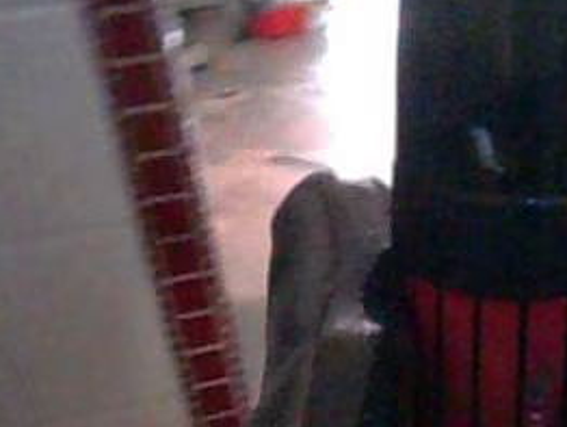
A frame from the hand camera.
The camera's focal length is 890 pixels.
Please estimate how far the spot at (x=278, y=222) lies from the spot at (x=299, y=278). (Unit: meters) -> 0.023 meters
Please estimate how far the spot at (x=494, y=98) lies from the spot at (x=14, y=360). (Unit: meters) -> 0.996 meters
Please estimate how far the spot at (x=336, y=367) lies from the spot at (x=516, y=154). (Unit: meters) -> 0.023 meters
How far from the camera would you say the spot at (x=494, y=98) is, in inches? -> 2.7 inches
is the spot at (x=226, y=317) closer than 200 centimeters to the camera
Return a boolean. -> True
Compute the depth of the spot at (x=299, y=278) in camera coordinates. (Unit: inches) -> 3.5 inches
